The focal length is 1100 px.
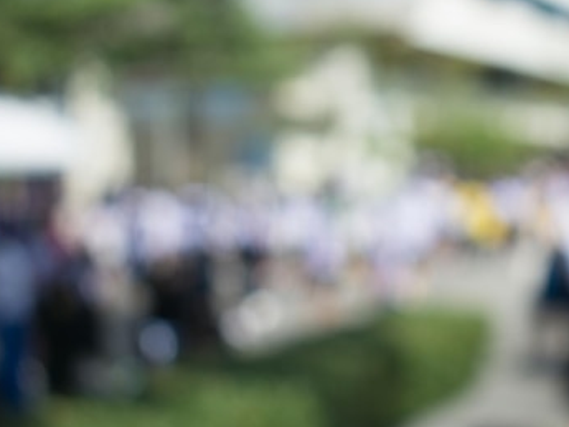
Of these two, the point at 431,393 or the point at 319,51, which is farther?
the point at 319,51

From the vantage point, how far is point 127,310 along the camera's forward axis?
1247 centimetres

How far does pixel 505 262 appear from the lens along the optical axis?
2033 centimetres

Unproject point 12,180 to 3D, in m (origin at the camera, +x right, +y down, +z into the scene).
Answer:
(-5.00, -0.61, 20.74)

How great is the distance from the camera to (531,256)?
2064 centimetres

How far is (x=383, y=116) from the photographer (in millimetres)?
32682

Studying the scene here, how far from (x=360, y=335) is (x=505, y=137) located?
1045 inches

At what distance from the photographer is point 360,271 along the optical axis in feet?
45.1

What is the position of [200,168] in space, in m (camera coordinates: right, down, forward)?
(-2.21, -1.18, 29.38)

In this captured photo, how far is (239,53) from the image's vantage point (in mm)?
19112

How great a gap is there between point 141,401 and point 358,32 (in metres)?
24.3

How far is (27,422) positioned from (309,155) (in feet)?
87.5

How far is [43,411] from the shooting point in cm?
520

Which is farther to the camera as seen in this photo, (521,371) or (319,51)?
(319,51)

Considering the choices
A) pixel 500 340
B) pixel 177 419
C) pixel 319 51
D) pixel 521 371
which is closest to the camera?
pixel 177 419

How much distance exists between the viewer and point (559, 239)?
5.93 m

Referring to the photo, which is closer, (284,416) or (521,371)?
(284,416)

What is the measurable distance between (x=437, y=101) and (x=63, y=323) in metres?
25.4

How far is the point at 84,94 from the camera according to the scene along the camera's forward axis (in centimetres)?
2960

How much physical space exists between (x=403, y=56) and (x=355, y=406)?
2761 cm

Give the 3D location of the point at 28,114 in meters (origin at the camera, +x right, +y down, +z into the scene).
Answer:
(-3.05, -1.18, 13.46)

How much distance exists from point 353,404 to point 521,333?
5592 millimetres

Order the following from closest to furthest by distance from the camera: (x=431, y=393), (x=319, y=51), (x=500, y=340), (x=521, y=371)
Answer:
1. (x=431, y=393)
2. (x=521, y=371)
3. (x=500, y=340)
4. (x=319, y=51)
